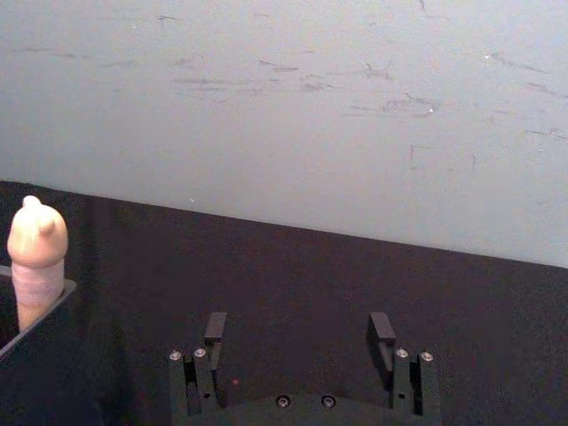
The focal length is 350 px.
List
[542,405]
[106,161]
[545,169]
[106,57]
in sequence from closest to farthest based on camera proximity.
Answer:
[542,405], [545,169], [106,57], [106,161]

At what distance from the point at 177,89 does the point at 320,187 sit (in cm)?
19.4

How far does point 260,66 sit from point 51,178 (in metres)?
0.338

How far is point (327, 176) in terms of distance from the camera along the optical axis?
0.397 meters

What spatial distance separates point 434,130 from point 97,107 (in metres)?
0.383

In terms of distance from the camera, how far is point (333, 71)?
345 mm

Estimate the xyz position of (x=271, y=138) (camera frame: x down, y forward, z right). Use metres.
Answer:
(-0.084, 0.390, -0.012)

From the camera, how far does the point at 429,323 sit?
30.4 centimetres

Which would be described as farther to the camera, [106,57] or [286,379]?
[106,57]

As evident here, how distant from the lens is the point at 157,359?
10.17 inches

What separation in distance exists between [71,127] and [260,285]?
318 mm

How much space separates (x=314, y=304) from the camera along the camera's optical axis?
0.315 m

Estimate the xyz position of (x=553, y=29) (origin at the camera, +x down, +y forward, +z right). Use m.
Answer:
(-0.156, 0.294, 0.230)

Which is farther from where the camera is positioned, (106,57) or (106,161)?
(106,161)

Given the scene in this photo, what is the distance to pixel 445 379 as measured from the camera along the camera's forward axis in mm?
260

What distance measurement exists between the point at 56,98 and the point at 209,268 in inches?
11.38

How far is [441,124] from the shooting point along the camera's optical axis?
1.140 ft

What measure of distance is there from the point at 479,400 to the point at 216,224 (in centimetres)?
30.3

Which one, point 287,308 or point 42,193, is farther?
point 42,193

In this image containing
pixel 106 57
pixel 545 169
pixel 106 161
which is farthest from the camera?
pixel 106 161

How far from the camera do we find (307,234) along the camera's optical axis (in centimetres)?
41.0

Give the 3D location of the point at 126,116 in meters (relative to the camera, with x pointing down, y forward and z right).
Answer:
(-0.115, 0.413, -0.185)

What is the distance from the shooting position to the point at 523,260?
39.7cm
